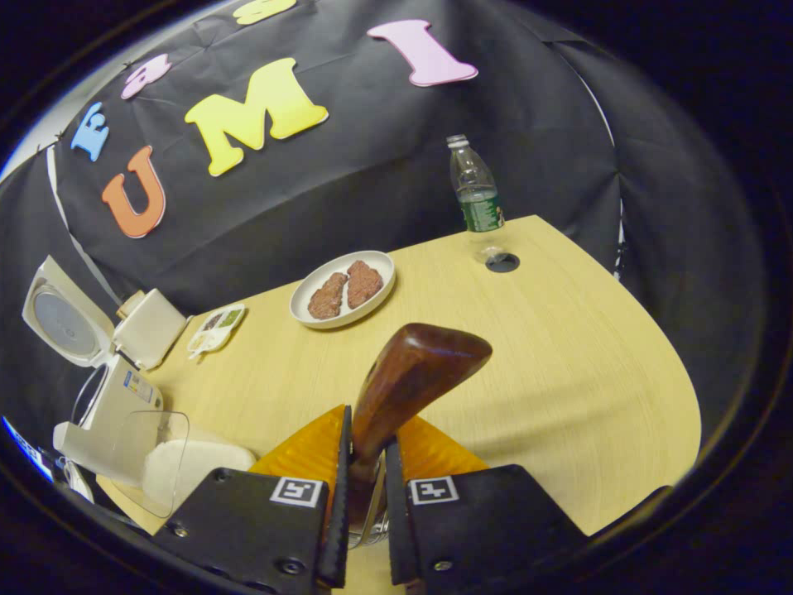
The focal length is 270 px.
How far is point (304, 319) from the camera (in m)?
0.40
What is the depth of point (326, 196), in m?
0.55
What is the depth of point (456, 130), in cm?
42.9
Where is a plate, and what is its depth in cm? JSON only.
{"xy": [371, 257], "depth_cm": 48.8}
